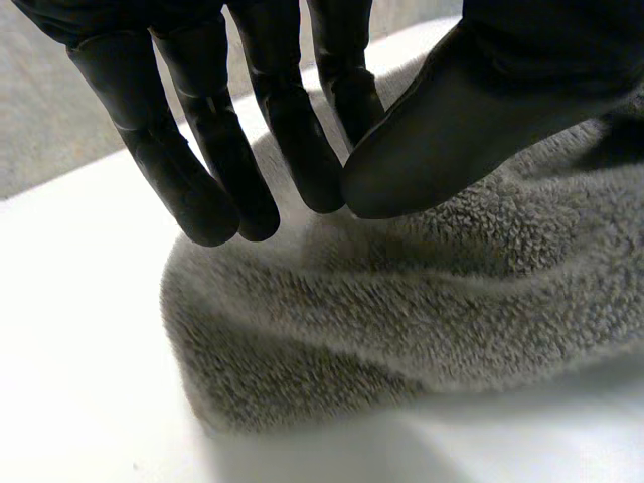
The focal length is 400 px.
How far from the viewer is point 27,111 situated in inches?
22.40

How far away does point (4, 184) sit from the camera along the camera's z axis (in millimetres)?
583

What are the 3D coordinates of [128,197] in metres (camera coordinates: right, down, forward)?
(-0.226, -0.055, 0.457)

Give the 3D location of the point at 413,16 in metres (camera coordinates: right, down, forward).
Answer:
(0.202, -0.511, 0.877)

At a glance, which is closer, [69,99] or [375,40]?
[69,99]

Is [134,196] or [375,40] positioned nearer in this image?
[134,196]

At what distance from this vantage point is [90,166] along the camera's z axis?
2.016 ft

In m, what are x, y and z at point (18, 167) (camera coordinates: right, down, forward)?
(-0.455, -0.116, 0.585)

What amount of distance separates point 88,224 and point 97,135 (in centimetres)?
27.6

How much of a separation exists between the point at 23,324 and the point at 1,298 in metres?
0.064

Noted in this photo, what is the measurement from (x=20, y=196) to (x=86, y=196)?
164mm

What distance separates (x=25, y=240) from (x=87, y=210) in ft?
0.227

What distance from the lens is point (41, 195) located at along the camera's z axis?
0.558 meters

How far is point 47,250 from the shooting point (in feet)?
1.299

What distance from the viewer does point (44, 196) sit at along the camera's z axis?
0.549 m

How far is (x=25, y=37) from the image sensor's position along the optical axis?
54.3cm

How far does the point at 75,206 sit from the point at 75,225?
6.8 centimetres

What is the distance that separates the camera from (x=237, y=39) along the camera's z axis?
691 millimetres

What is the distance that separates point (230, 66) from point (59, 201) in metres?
0.367

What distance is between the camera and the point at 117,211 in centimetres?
43.0
